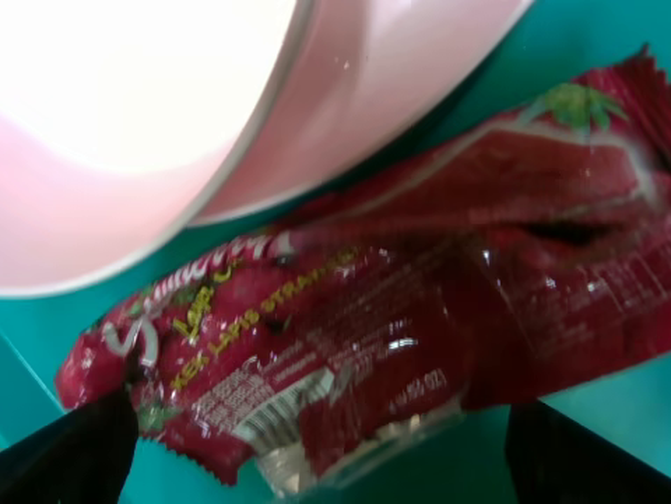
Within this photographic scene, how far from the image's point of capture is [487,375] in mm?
91

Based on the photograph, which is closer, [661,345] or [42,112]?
[661,345]

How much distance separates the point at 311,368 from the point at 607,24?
87 mm

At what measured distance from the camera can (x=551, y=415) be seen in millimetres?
83

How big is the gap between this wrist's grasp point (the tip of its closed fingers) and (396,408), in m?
0.017

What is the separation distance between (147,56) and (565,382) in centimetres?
10.6

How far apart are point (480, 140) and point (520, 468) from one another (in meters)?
0.064

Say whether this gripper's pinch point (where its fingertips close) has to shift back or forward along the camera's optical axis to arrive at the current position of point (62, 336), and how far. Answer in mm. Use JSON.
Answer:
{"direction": "forward", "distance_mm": 44}

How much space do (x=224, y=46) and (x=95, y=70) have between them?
32 millimetres

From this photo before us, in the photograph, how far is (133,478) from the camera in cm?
15.3

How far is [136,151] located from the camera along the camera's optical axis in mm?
101

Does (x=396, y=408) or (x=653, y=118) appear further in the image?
(x=396, y=408)

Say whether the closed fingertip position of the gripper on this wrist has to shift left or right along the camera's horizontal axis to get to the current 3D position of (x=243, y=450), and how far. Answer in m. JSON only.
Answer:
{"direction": "left", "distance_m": 0.020}

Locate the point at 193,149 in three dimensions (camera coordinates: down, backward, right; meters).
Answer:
(-0.022, -0.097, -0.031)

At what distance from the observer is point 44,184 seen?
96 mm

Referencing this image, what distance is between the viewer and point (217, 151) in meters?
0.094

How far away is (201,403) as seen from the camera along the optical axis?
0.347ft

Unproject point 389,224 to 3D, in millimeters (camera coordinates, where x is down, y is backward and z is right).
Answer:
(-5, -81, 9)

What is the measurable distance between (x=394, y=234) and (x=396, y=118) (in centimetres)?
2.0

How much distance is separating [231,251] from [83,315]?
7.8 cm

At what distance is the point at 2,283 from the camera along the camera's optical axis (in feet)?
0.225

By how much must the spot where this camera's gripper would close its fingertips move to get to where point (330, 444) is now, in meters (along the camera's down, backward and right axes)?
(0.011, -0.010, 0.002)

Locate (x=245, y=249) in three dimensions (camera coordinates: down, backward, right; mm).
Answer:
(0, -82, -16)

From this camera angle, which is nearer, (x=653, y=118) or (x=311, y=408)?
(x=653, y=118)

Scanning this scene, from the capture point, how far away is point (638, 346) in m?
0.078
